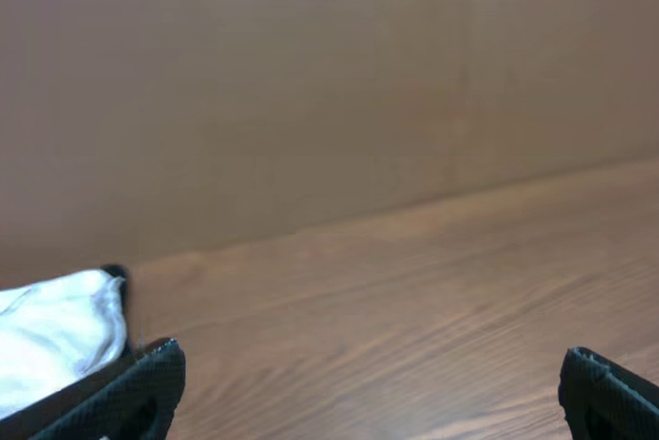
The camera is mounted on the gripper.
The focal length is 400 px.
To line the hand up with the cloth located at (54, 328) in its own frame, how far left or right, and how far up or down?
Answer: 31.8 centimeters to the left and 19.4 centimeters down
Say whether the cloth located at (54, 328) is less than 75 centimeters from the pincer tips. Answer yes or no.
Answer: Yes
